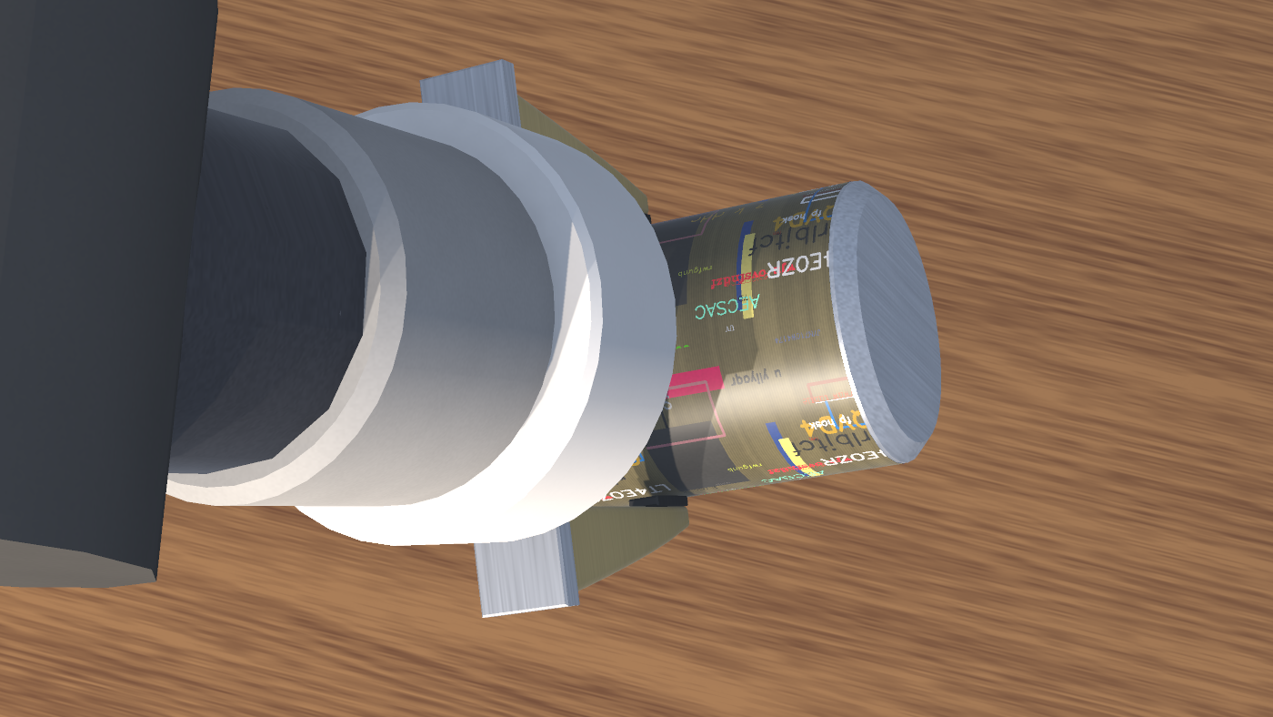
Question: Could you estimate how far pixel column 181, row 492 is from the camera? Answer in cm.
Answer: 35.0 centimeters.

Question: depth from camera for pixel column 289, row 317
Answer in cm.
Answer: 31.7 centimeters.

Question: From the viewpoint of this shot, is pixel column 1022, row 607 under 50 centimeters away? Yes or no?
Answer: No.

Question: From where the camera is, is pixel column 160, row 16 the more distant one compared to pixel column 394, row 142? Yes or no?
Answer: No.

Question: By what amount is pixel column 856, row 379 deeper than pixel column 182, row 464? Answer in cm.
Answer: 13.1 centimeters.

